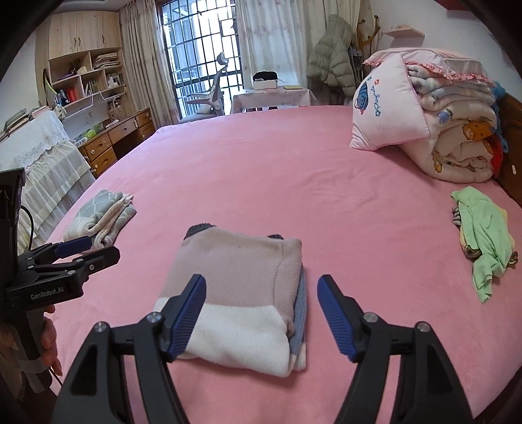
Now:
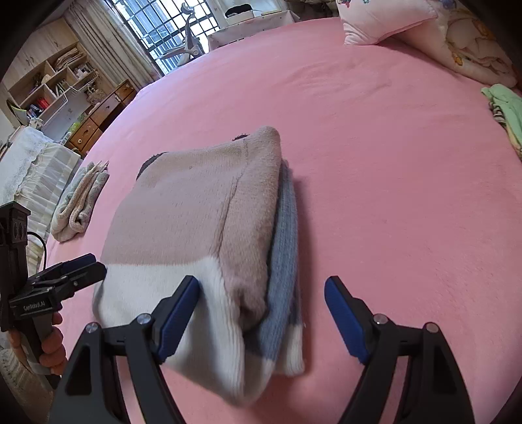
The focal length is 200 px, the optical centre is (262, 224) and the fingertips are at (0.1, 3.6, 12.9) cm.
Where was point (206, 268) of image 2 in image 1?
[270, 310]
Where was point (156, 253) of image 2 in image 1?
[229, 299]
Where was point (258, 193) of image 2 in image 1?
[291, 278]
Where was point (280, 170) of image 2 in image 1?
[301, 266]
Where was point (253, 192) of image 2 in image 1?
[288, 277]
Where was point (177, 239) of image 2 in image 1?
[244, 294]
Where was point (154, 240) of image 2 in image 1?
[225, 291]
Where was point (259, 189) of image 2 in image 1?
[292, 276]
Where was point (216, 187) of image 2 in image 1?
[264, 269]
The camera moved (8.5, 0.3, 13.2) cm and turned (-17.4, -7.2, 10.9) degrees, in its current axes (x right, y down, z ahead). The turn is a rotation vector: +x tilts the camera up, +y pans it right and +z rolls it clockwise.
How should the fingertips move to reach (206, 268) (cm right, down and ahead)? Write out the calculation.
Match in image 1: (270, 310)
Lens distortion: small
Corrected for the turn = (270, 310) rotated by (17.4, 7.2, -10.9) degrees = (304, 241)
Shift in x = 304 − 206 = 98 px
Pixels from centre = 304 − 262 = 42 px
Depth = (focal length × move right − pixels from centre × move ahead) / shift = (200 × 8.5 − 42 × 13.2) / 98 = (1700 − 554.4) / 98 = 1145.6 / 98 = 11.7 cm
Right of the camera ≈ -3.4 cm
Down from the camera ≈ 2.7 cm
From the fingertips = (right, down, depth) − fingertips = (-3.4, 2.7, 11.7) − (0.1, 3.6, 12.9) = (-3.5, -0.9, -1.2) cm
Between the fingers? maybe
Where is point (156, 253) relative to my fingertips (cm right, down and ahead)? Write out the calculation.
Match in image 1: (229, 299)
Lens distortion: too large to triangulate
Estimated depth ≈ 14.1 cm
Right of the camera ≈ -8.3 cm
Down from the camera ≈ 2.3 cm
From the fingertips = (right, down, depth) − fingertips = (-8.3, 2.3, 14.1) − (0.1, 3.6, 12.9) = (-8.4, -1.3, 1.2) cm
Between the fingers? no
